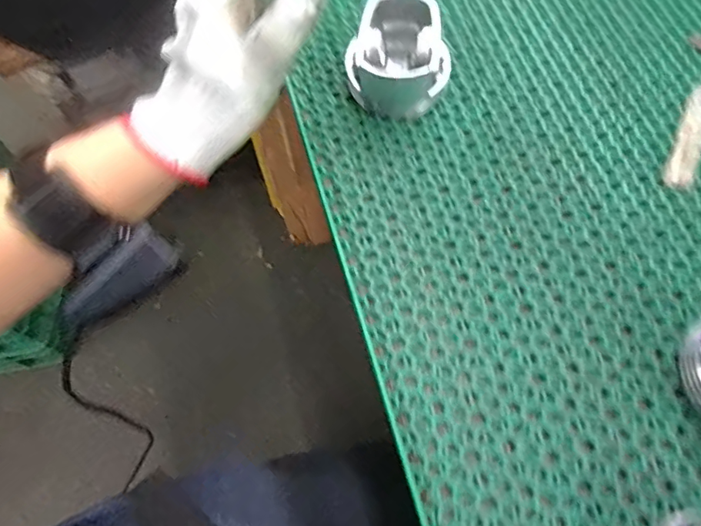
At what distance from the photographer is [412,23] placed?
1.226ft

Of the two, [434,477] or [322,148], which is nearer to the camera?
[434,477]

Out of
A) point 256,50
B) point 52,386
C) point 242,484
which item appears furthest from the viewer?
point 52,386

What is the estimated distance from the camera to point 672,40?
1.303 ft

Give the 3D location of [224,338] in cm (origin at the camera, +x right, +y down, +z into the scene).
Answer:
(-24.8, 14.8, 100.8)

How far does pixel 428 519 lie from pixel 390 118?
26.2 centimetres

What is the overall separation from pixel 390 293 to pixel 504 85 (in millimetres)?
191

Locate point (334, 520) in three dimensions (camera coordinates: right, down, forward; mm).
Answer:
(-13, 219, 438)

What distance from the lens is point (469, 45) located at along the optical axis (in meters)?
0.397

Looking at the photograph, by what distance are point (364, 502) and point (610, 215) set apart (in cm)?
32.0

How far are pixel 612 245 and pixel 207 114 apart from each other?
0.861 ft

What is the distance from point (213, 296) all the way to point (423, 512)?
2.787ft

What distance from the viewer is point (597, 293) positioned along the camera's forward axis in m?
0.313

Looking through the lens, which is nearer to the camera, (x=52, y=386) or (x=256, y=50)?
(x=256, y=50)

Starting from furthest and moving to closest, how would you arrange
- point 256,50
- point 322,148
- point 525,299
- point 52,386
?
1. point 52,386
2. point 322,148
3. point 525,299
4. point 256,50

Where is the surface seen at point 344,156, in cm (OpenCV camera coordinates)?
(-0.4, -7.6, 35.8)

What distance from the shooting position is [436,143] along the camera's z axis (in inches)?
14.30

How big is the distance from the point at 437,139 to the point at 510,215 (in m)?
0.077

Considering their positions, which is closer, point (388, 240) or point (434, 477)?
point (434, 477)

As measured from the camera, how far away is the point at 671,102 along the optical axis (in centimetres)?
37.0

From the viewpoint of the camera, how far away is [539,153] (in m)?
0.354

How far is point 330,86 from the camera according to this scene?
384 mm

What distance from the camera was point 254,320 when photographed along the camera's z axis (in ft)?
3.325
